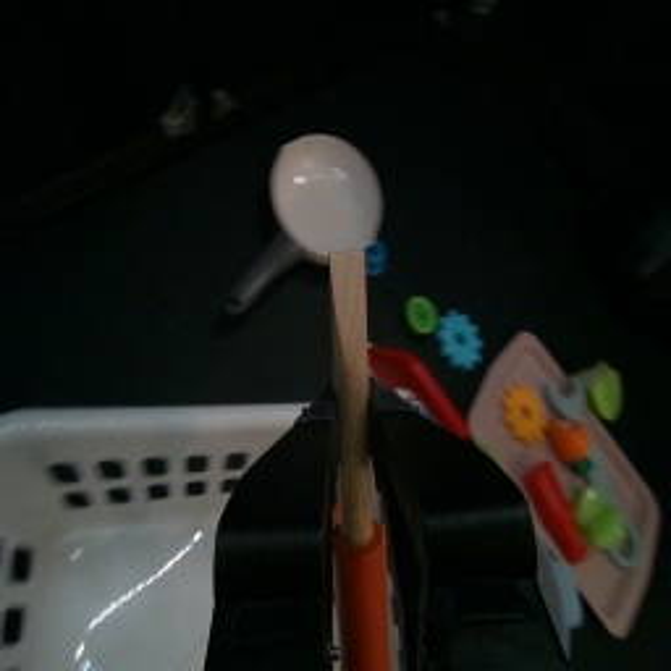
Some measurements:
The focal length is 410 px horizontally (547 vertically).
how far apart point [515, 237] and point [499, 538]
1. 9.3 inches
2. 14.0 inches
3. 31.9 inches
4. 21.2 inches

4.

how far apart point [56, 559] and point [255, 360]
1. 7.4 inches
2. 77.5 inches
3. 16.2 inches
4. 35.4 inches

1.

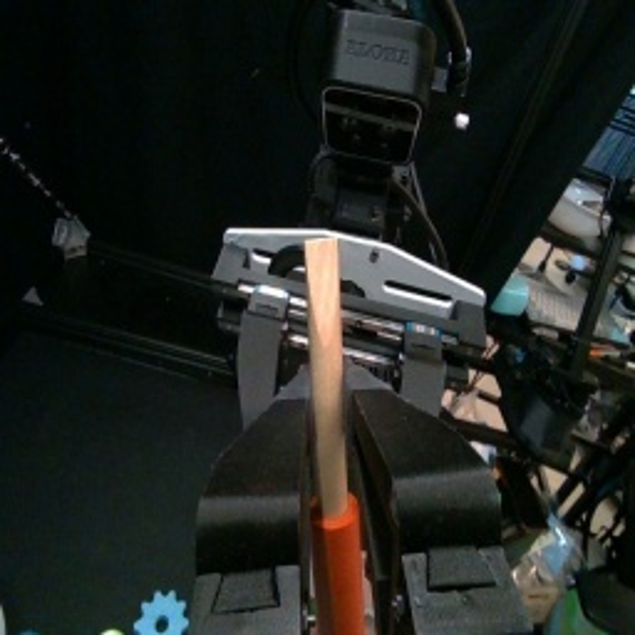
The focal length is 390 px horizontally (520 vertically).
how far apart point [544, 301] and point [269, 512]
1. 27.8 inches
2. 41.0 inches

2.

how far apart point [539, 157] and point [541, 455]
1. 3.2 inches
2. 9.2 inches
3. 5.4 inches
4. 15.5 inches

4.

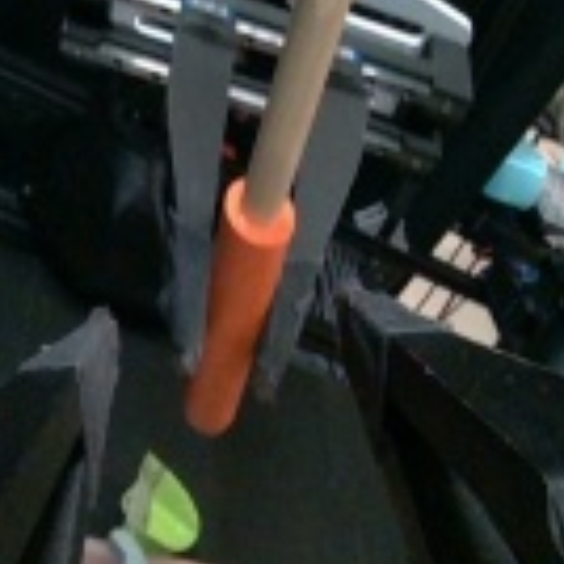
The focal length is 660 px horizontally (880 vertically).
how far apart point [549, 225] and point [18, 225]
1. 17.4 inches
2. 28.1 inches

2.

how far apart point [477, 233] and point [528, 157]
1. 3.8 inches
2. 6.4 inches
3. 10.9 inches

1.

